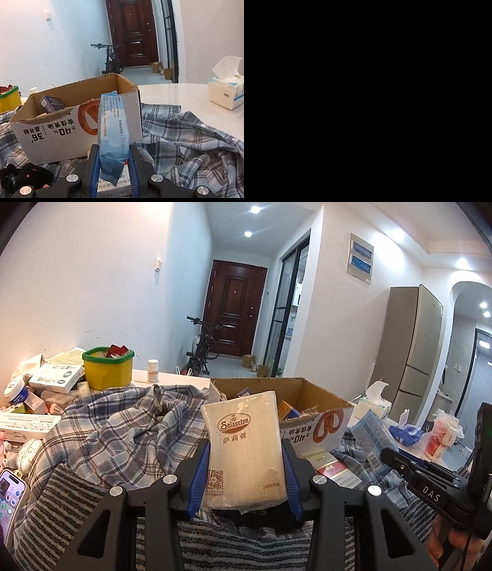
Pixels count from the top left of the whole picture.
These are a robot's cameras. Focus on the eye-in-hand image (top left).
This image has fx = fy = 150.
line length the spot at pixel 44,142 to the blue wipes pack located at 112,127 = 15.5 cm
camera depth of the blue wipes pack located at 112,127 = 12.2 cm
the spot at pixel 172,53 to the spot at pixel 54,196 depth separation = 243.3 cm
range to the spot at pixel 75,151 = 23.1 cm
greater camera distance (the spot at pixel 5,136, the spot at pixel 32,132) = The spot at pixel 5,136
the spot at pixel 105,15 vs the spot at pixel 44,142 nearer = The spot at pixel 44,142
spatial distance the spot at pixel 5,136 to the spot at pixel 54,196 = 31.1 cm
